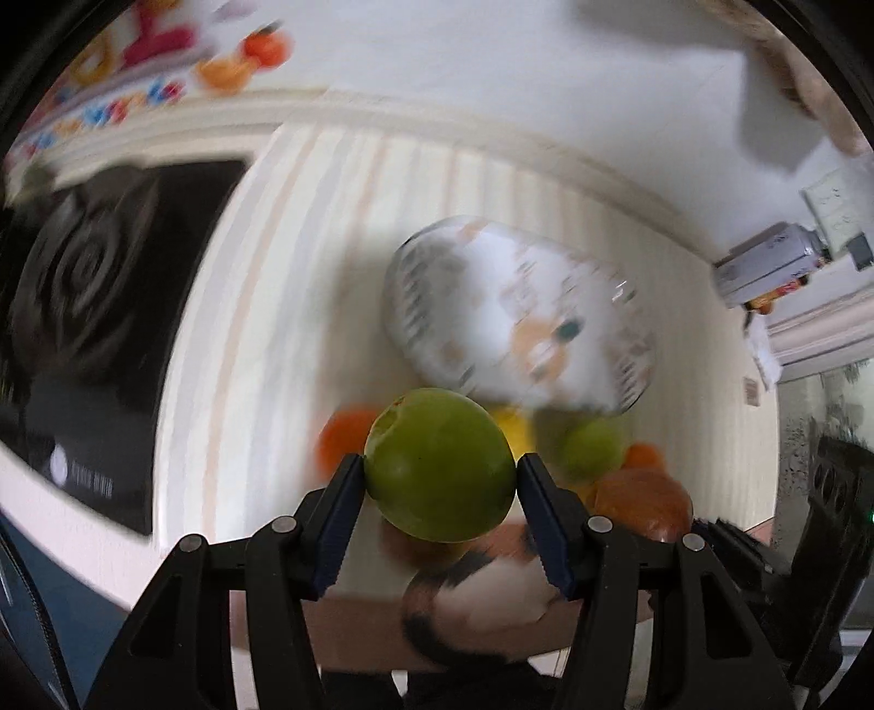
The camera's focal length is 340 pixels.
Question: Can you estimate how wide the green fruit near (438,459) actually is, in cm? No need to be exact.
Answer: The span of the green fruit near (438,459) from edge to edge is 5 cm.

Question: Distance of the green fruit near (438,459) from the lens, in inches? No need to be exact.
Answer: The depth of the green fruit near (438,459) is 4 in.

